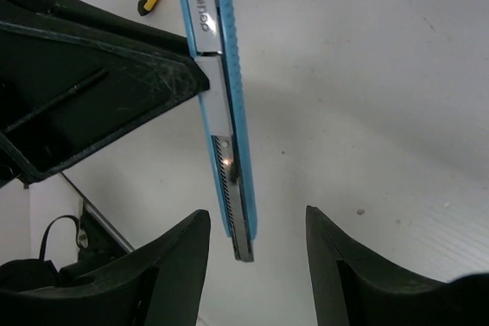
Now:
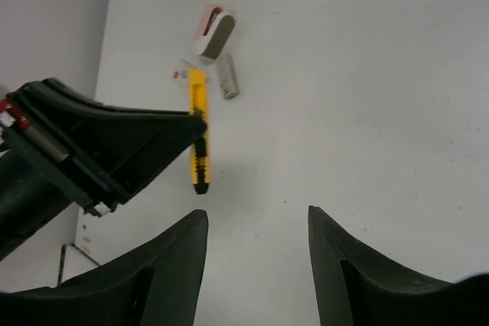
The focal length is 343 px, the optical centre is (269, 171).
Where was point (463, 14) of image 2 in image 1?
out of view
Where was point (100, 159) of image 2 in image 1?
out of view
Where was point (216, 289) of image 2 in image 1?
hidden
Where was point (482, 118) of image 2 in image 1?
out of view
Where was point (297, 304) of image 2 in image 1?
[284, 285]
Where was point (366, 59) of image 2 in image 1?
out of view
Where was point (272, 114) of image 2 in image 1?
[276, 7]
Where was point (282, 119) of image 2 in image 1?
[291, 19]
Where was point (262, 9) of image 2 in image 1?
out of view
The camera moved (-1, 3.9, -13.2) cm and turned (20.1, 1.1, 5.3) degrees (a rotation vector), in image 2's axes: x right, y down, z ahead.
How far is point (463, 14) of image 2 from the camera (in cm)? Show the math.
Same point in image 1: out of view, so can't triangulate
Depth by eye ≈ 27.7 cm
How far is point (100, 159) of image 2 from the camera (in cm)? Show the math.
Same point in image 1: out of view, so can't triangulate
Depth by eye ≈ 24.1 cm
